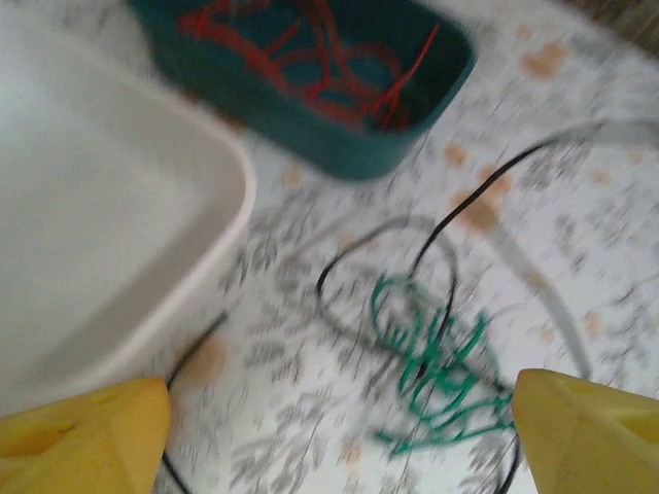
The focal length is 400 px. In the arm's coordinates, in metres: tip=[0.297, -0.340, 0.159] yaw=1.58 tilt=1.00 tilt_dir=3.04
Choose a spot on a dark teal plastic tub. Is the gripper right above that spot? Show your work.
Dark teal plastic tub: pixel (360, 154)
Spot straight below the gripper: (295, 445)
Offset right in the image ≈ 0.030 m
Offset up in the image ≈ 0.161 m
Image right, in the arm's axes = (cos(yaw), sin(yaw)) = (cos(1.58), sin(1.58)) = (-0.009, 1.000)
Image up, in the arm's axes = (-sin(yaw), cos(yaw)) = (-1.000, -0.009)
Move = offset right * image right + offset up * image up = 0.030 * (-0.009, 1.000) + 0.161 * (-1.000, -0.009) = (-0.161, 0.029) m
New position = tip + move = (0.297, -0.340) + (-0.161, 0.029) = (0.136, -0.311) m
Length of the move = sqrt((-0.161)^2 + 0.029^2) = 0.164 m
Lined up (within 0.02 m)? 0.164 >= 0.02, so no
